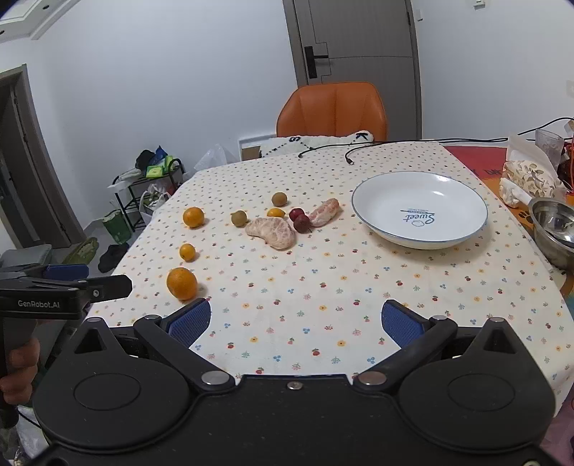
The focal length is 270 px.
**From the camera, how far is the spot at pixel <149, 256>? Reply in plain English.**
Seen from the camera, the spot at pixel <149, 256> lies at a depth of 16 inches.

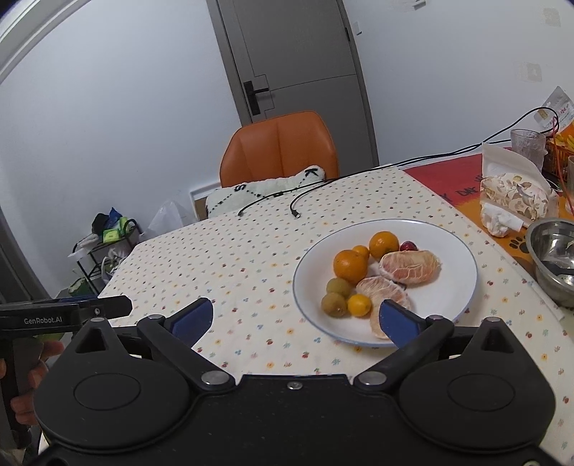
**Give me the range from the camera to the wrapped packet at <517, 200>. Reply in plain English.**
The camera's distance to the wrapped packet at <517, 200> comes out to 12 inches.

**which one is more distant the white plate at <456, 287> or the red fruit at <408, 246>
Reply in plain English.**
Of the white plate at <456, 287> and the red fruit at <408, 246>, the more distant from the viewpoint is the red fruit.

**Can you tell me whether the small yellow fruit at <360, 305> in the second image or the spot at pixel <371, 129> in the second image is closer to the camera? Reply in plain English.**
Checking the small yellow fruit at <360, 305> in the second image against the spot at pixel <371, 129> in the second image, the one with less depth is the small yellow fruit at <360, 305> in the second image.

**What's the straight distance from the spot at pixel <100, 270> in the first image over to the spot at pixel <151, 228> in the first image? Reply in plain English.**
The straight-line distance between the spot at pixel <100, 270> in the first image and the spot at pixel <151, 228> in the first image is 68 inches.

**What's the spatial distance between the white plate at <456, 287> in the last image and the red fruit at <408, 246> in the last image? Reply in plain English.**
A string stretched from the white plate at <456, 287> in the last image to the red fruit at <408, 246> in the last image would measure 3 inches.

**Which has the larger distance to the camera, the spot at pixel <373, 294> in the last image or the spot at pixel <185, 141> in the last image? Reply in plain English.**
Between the spot at pixel <373, 294> in the last image and the spot at pixel <185, 141> in the last image, the greater distance from the camera belongs to the spot at pixel <185, 141> in the last image.

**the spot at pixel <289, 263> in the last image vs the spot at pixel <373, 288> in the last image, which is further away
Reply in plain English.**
Of the spot at pixel <289, 263> in the last image and the spot at pixel <373, 288> in the last image, the one sitting further away is the spot at pixel <289, 263> in the last image.

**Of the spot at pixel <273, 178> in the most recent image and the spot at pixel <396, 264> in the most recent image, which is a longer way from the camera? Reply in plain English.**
Between the spot at pixel <396, 264> in the most recent image and the spot at pixel <273, 178> in the most recent image, the one that lies farther from the camera is the spot at pixel <273, 178> in the most recent image.

